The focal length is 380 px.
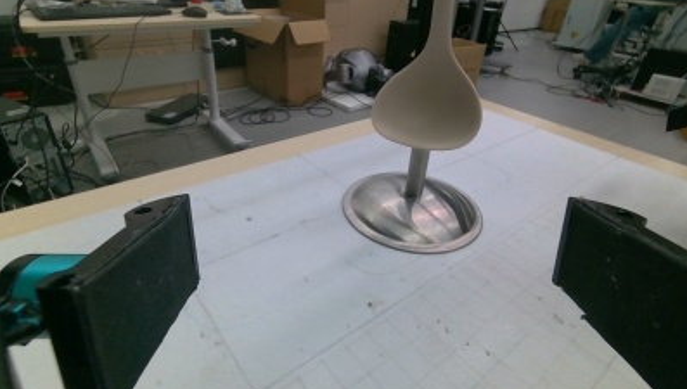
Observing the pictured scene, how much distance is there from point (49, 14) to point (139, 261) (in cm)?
162.1

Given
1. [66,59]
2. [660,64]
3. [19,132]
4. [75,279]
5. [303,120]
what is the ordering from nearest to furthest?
[75,279]
[19,132]
[66,59]
[303,120]
[660,64]

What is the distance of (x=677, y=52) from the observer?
9.794 ft

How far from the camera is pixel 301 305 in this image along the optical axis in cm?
28.7

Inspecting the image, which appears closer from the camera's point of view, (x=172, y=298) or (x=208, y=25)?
(x=172, y=298)

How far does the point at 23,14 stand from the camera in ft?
4.162

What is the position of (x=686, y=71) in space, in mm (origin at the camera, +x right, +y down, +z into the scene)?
(2683, -964, 2958)

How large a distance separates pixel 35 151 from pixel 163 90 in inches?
45.93

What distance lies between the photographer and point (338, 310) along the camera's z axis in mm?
285

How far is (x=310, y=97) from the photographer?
2561mm

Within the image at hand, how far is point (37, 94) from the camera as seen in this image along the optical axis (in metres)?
2.150

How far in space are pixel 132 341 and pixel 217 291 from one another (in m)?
0.243

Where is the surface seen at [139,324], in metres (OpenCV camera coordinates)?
(-0.037, 0.023, 0.066)

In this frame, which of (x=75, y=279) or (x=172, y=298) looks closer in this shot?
(x=75, y=279)

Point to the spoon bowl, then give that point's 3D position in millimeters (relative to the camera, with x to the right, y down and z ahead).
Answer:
[426,104], at (72, -78, 326)

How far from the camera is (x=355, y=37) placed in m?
3.094

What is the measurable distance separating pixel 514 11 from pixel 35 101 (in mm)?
4967

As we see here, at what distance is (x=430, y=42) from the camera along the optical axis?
313mm
